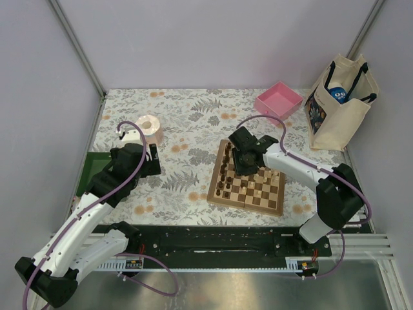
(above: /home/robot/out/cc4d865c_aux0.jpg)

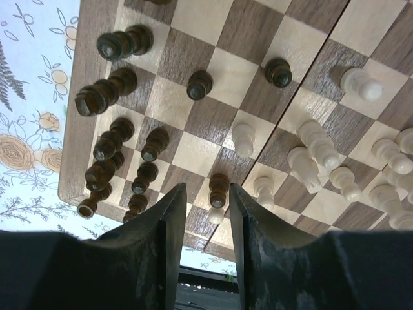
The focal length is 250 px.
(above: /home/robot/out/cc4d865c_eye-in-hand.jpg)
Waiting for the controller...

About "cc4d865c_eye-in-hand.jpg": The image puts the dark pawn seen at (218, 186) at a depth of 8 inches.
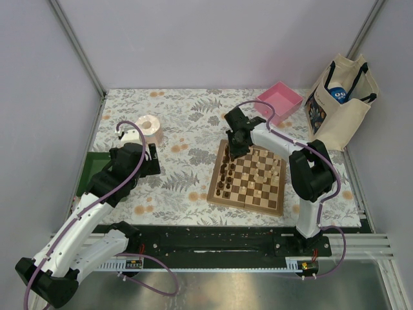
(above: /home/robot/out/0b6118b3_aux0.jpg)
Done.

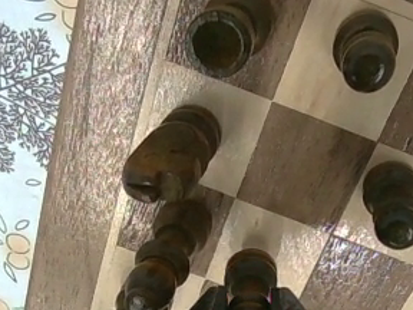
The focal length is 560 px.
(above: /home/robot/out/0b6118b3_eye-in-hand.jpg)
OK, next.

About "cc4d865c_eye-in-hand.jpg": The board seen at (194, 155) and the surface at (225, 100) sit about 2 inches from each other.
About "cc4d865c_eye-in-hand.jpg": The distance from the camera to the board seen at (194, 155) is 8 inches.
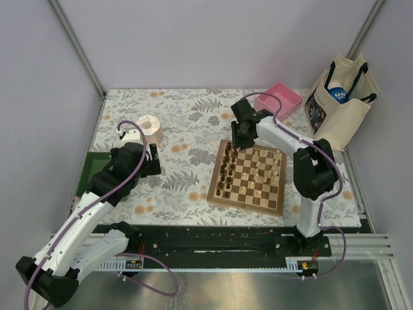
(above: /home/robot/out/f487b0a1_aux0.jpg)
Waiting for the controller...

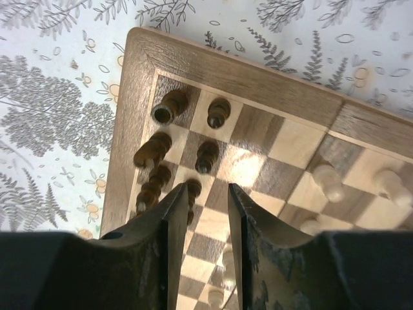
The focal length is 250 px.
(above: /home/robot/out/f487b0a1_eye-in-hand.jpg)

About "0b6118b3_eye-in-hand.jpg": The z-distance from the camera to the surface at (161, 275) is 5 inches.
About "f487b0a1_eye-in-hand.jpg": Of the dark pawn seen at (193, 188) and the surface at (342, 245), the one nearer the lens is the surface at (342, 245).
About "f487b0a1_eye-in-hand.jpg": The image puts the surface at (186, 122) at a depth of 7 inches.
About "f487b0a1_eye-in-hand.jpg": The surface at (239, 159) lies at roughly 7 inches from the camera.
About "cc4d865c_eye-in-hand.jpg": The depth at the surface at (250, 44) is 6 inches.
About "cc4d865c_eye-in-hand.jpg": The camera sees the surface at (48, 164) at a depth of 9 inches.
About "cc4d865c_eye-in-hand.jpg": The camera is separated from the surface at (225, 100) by 7 inches.
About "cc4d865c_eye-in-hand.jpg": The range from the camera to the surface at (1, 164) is 10 inches.
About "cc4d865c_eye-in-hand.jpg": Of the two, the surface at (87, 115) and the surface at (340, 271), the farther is the surface at (87, 115).
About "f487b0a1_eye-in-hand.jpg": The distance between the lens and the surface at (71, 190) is 10 inches.
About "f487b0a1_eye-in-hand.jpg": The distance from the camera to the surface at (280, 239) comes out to 3 inches.
